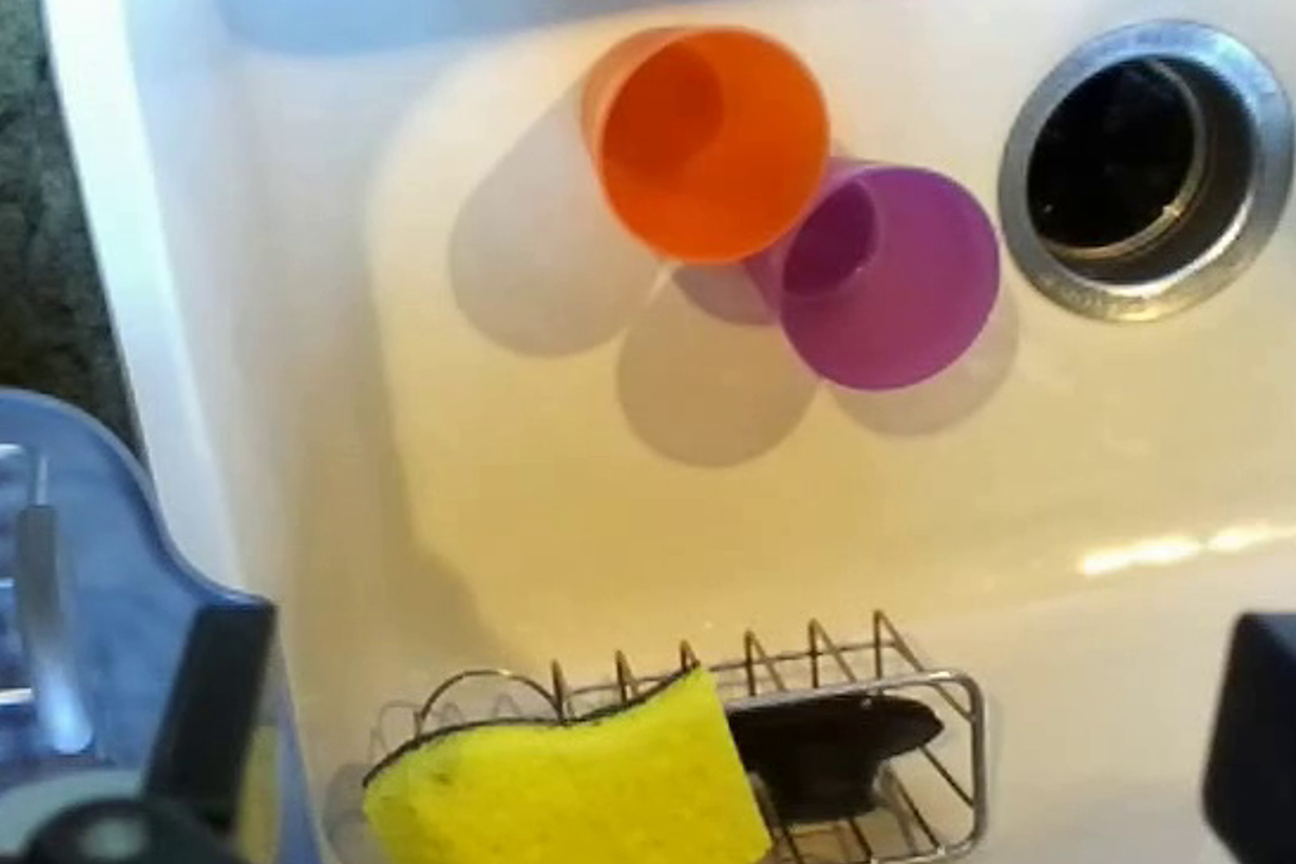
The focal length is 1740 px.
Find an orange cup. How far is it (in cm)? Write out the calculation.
Position in the image: (710, 145)
Opposite edges: (626, 230), (799, 57)
Apparent size = √((799 - 626)² + (230 - 57)²) = 245 px
Physical size ≈ 7.7 cm
Depth = focal length × physical size / apparent size = 1740 × 7.7 / 245 = 54.7 cm
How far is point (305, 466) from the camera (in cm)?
63.1
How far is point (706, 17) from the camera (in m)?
0.622
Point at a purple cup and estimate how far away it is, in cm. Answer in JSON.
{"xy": [891, 281], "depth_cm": 61.2}
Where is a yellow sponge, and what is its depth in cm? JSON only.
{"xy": [575, 812], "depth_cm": 54.7}
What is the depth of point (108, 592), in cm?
42.0
